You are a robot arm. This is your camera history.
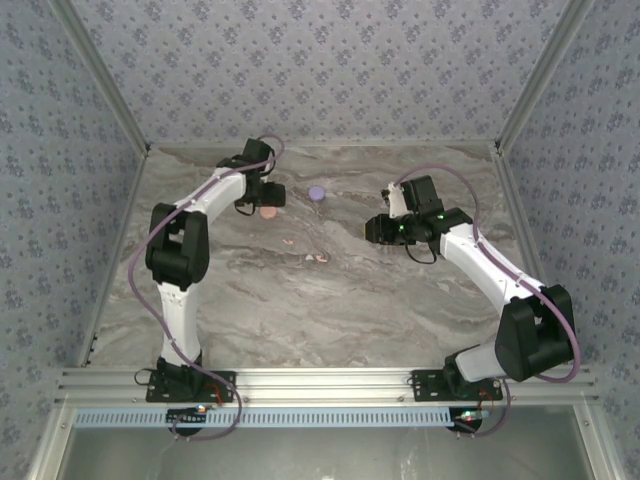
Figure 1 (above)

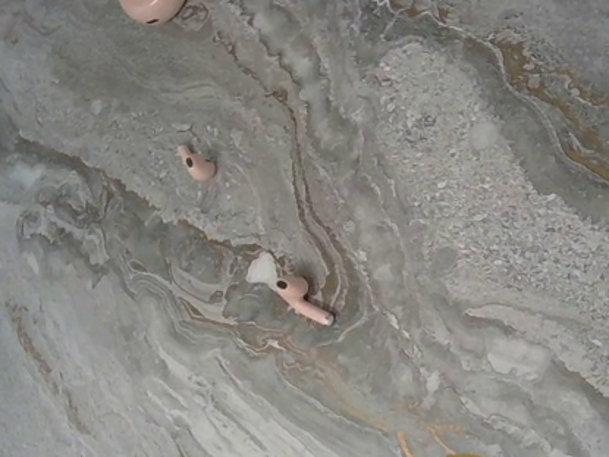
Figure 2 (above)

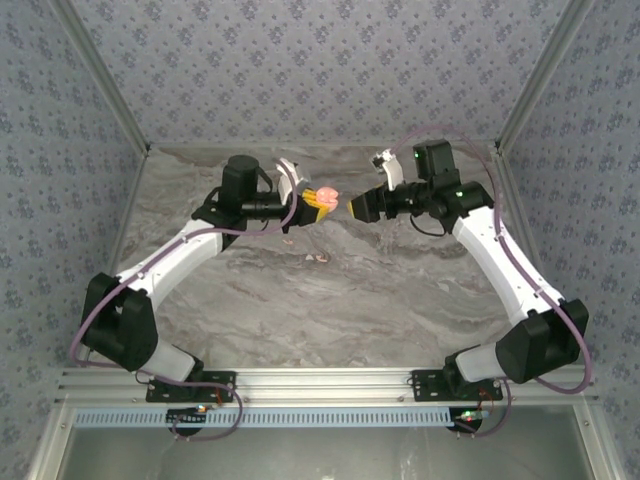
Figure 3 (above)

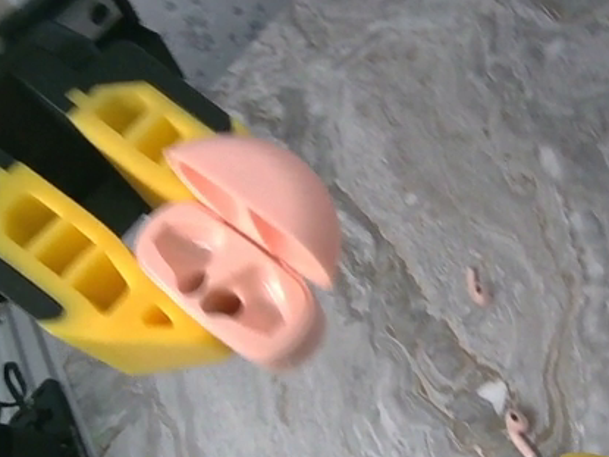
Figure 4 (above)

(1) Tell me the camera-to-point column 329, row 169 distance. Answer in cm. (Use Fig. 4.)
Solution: about 54.5 cm
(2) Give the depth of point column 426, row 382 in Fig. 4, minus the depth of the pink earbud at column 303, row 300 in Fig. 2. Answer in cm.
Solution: 11.4 cm
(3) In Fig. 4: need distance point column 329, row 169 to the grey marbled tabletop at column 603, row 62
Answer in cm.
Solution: about 24.9 cm
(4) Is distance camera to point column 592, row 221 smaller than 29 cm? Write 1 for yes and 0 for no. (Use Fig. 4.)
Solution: 0
